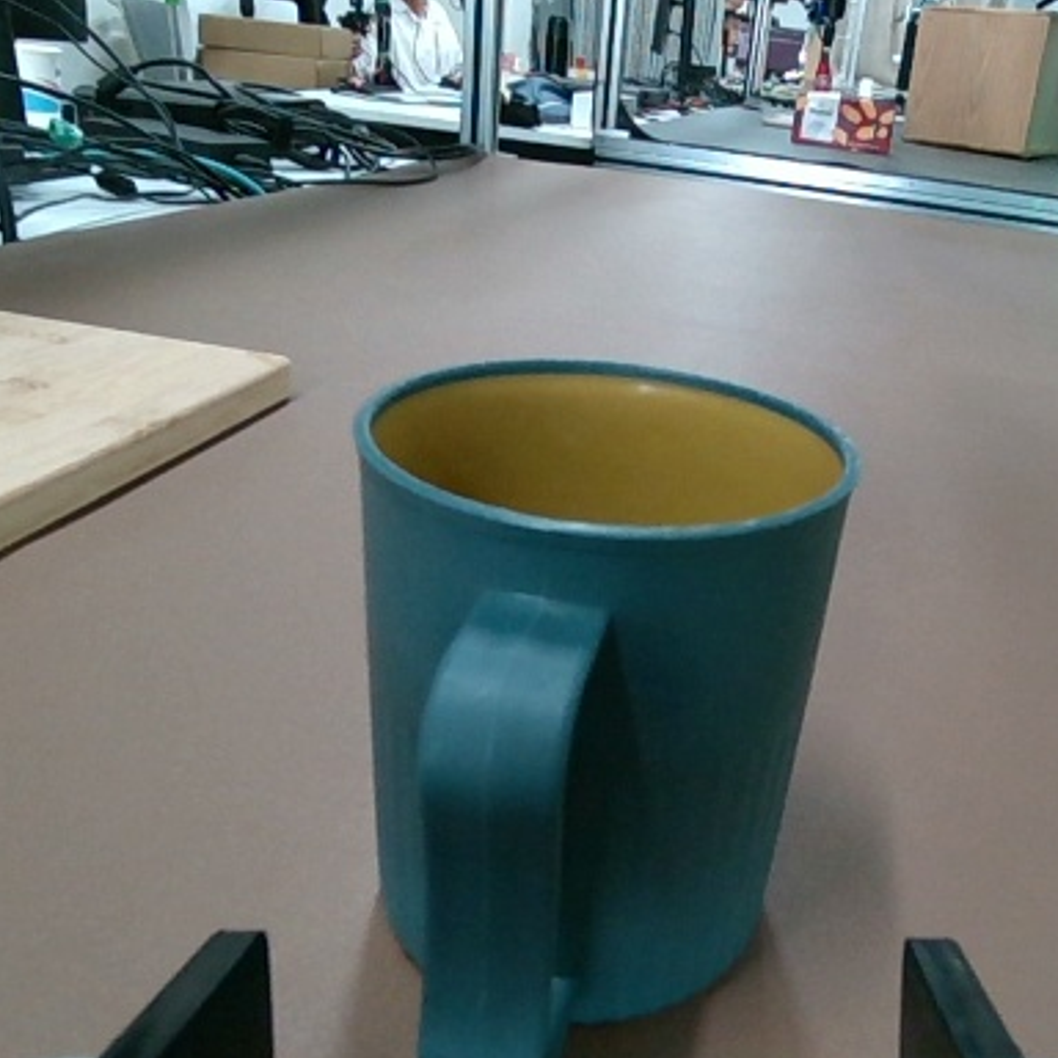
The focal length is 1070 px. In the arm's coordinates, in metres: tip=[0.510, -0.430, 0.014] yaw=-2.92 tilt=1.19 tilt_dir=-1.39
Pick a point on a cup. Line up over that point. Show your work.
Cup: pixel (599, 541)
Going straight down, the gripper lands at: (588, 999)
Offset right in the image ≈ -0.004 m
Offset up in the image ≈ 0.008 m
Image right, in the arm's axes = (cos(yaw), sin(yaw)) = (cos(-2.92), sin(-2.92)) = (-0.976, -0.220)
Image up, in the arm's axes = (-sin(yaw), cos(yaw)) = (0.220, -0.976)
Move = offset right * image right + offset up * image up = -0.004 * (-0.976, -0.220) + 0.008 * (0.220, -0.976) = (0.006, -0.007) m
New position = tip + move = (0.510, -0.430) + (0.006, -0.007) = (0.516, -0.437) m
Distance to move = sqrt(0.006^2 + (-0.007)^2) = 0.009 m
Lined up already (within 0.02 m)? 0.009 < 0.02, so yes
